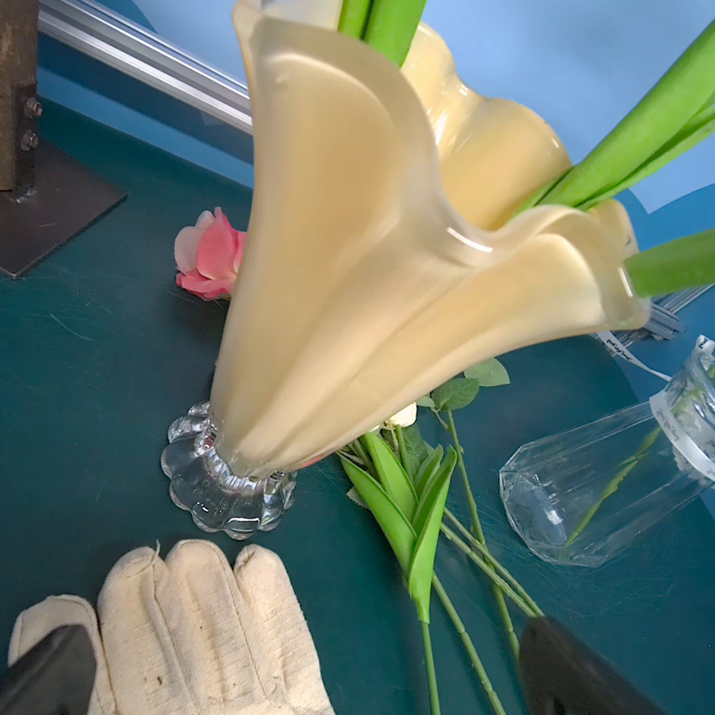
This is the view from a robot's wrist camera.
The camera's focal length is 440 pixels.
Input: How far off is the pink rose from the hand's fingertips (centimeters)? Return JSON.
Output: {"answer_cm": 28}
Input: 4.1 cm forward along the gripper axis — would that still leave it short of the glove? Return JSON.
Output: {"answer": true}
Input: You're trying to reach the thin green tulip stem seen at 485,681. Move left or right? Return JSON.
Output: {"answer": "right"}
Input: The glove, left or right of the fingertips, and how much (centimeters)? Return JSON. Positive means right.
Output: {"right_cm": -5}
Input: vertical offset, wrist-cam image, gripper line to the thin green tulip stem seen at 485,681
(Unit: centimeters) Return JSON. Use signs: + is down.
Output: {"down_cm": 20}
Input: With 5.2 cm more along my pointing direction, would I still be short of the thin green tulip stem seen at 485,681? Return JSON.
Output: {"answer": true}
